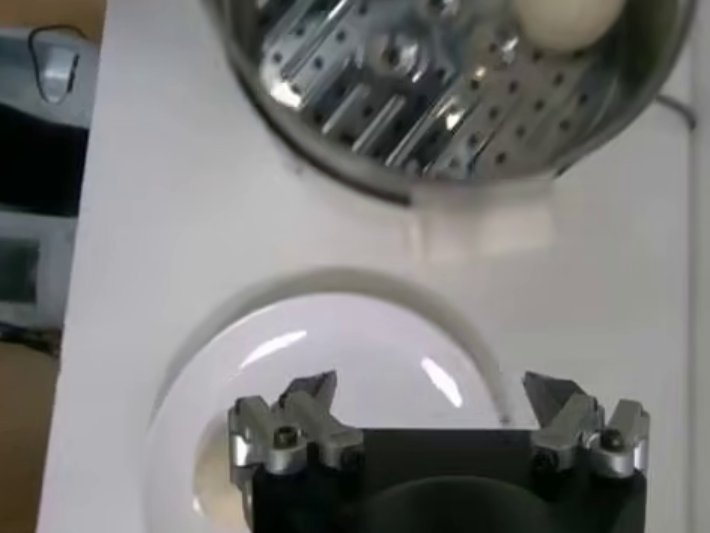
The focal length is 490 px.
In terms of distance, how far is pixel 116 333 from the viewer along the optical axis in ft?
1.519

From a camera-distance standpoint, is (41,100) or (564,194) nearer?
(564,194)

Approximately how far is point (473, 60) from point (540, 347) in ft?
0.902

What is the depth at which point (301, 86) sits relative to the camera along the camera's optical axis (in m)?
0.331

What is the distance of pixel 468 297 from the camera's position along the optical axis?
1.534ft

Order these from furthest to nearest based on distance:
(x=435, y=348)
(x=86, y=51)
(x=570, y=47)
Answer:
(x=86, y=51) > (x=435, y=348) > (x=570, y=47)

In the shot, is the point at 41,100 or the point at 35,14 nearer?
the point at 41,100

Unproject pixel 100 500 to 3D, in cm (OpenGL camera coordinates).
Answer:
(-21.8, -20.2, -44.9)

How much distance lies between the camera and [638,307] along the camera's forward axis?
467mm

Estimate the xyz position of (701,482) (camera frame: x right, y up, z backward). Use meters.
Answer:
(0.337, -0.210, -0.442)

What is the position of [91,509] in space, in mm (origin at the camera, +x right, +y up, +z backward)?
(-225, -209, -449)

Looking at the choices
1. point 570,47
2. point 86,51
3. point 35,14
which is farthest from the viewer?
point 35,14

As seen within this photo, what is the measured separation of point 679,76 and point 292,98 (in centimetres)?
43.0

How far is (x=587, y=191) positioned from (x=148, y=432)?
1.553 ft

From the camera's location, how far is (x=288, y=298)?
0.467 meters

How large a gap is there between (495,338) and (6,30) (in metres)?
1.121

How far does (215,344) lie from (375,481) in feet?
1.071

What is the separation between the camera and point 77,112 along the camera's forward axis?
1.022 m

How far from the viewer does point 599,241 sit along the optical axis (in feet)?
1.553

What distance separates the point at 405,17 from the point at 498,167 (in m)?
0.122

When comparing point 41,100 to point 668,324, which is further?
point 41,100

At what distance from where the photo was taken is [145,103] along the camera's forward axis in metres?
0.485

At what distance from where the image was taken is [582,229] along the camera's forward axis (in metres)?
0.474
